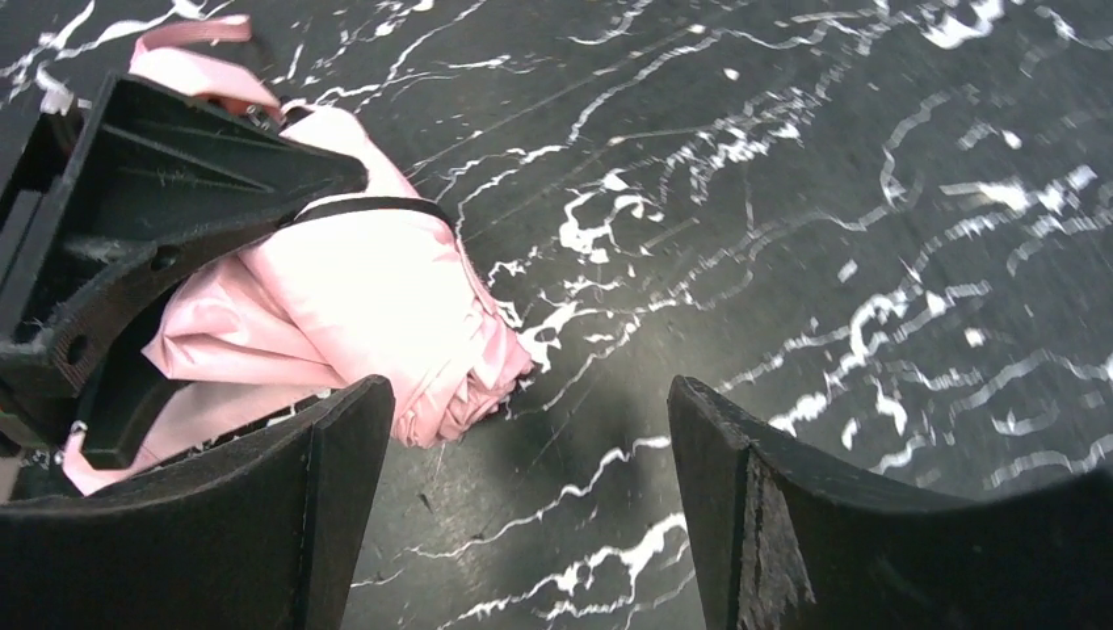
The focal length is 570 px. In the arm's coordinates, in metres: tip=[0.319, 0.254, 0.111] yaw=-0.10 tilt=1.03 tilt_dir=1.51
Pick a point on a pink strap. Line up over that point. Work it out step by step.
Pink strap: pixel (222, 29)
Going straight down, the gripper lands at: (547, 397)
Offset right in the image ≈ -0.149 m
Offset up in the image ≈ 0.167 m
Image right, in the arm's axes = (cos(yaw), sin(yaw)) = (cos(-0.10), sin(-0.10)) = (0.995, -0.100)
Image up, in the arm's axes = (-sin(yaw), cos(yaw)) = (0.100, 0.995)
Move = offset right * image right + offset up * image up = -0.149 * (0.995, -0.100) + 0.167 * (0.100, 0.995) = (-0.132, 0.181) m
New position = tip + move = (0.319, 0.254) + (-0.132, 0.181) = (0.187, 0.435) m
Length of the move = sqrt((-0.132)^2 + 0.181^2) = 0.224 m
Lined up to begin with (within 0.02 m)? 0.224 >= 0.02, so no
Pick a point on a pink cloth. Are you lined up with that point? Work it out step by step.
Pink cloth: pixel (353, 298)
Going straight down, the gripper lands at: (547, 397)
Offset right in the image ≈ -0.062 m
Offset up in the image ≈ 0.032 m
Image right, in the arm's axes = (cos(yaw), sin(yaw)) = (cos(-0.10), sin(-0.10)) = (0.995, -0.100)
Image up, in the arm's axes = (-sin(yaw), cos(yaw)) = (0.100, 0.995)
Move = offset right * image right + offset up * image up = -0.062 * (0.995, -0.100) + 0.032 * (0.100, 0.995) = (-0.058, 0.038) m
New position = tip + move = (0.319, 0.254) + (-0.058, 0.038) = (0.261, 0.292) m
Length of the move = sqrt((-0.058)^2 + 0.038^2) = 0.069 m
Lined up (within 0.02 m)? 0.069 >= 0.02, so no
